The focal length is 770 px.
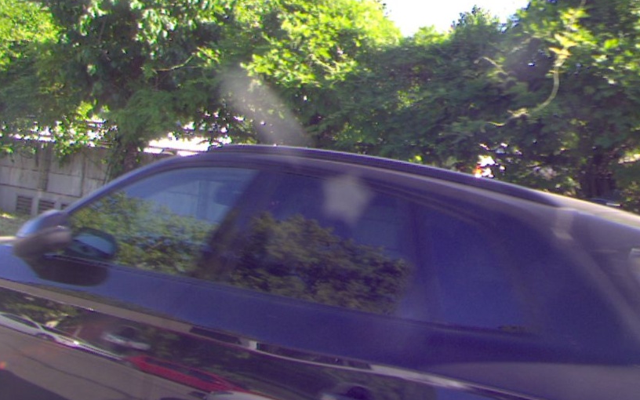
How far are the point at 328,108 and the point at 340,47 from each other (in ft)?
3.10

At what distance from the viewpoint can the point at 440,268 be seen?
7.30 ft

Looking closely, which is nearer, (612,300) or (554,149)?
(612,300)

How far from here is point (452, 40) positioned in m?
10.5

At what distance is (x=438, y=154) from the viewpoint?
9821 millimetres

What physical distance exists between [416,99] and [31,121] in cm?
1109

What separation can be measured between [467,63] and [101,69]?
5.86 meters

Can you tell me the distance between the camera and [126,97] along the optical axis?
1285 cm

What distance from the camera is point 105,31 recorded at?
12993 millimetres

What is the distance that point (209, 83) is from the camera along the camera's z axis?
1170 centimetres

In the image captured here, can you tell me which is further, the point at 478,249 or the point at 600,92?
the point at 600,92

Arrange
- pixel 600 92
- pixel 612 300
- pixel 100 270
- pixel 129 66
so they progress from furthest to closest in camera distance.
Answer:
pixel 129 66
pixel 600 92
pixel 100 270
pixel 612 300

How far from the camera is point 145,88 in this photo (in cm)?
1338

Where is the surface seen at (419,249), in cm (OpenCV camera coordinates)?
(30, 14, 227)

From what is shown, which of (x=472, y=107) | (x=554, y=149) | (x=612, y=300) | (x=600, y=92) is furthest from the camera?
(x=472, y=107)

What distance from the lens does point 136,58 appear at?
12.3 meters

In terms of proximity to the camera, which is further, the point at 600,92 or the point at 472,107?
the point at 472,107

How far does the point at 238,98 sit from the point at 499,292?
982 centimetres

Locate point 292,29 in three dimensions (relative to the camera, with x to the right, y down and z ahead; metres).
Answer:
(-0.36, -2.42, 11.65)

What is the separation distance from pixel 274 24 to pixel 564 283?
10.4m

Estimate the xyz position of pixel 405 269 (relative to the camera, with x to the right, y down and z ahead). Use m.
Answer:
(0.25, 0.19, 2.24)

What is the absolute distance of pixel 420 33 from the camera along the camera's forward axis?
10926 millimetres

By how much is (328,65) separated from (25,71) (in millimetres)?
8500
